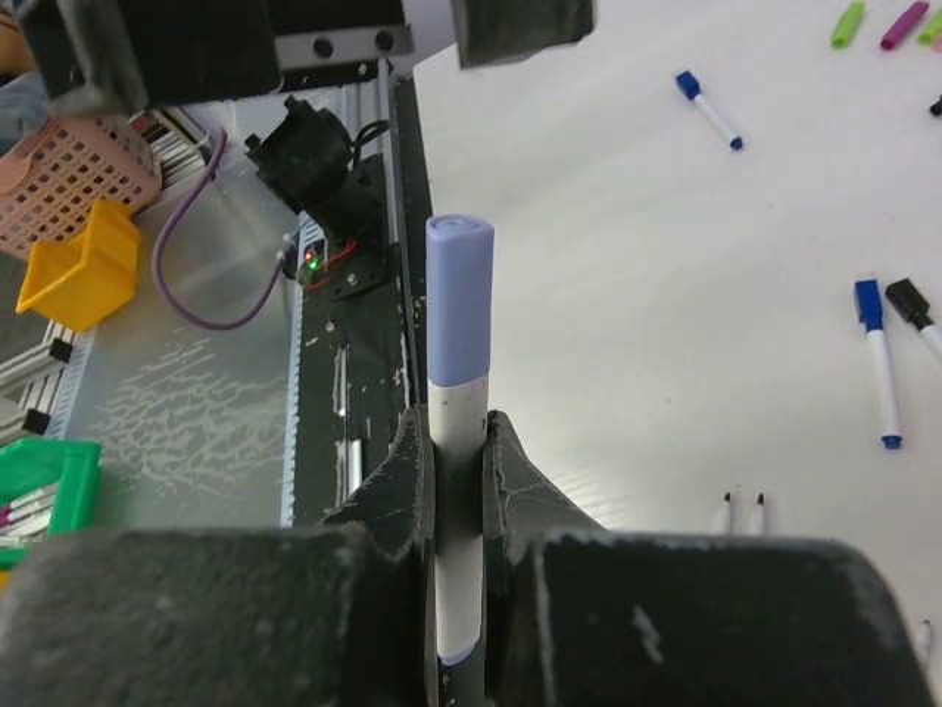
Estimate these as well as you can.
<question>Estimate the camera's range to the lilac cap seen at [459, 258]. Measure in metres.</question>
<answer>Around 0.096 metres.</answer>
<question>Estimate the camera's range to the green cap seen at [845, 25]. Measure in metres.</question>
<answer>Around 0.458 metres.</answer>
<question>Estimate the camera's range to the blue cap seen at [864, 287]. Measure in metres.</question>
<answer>Around 0.351 metres.</answer>
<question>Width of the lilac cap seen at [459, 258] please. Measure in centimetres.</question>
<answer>1.1 centimetres</answer>
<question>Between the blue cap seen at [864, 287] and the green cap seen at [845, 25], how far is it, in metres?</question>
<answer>Roughly 0.255 metres in a straight line.</answer>
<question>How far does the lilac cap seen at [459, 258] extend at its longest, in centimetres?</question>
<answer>around 3.1 centimetres</answer>
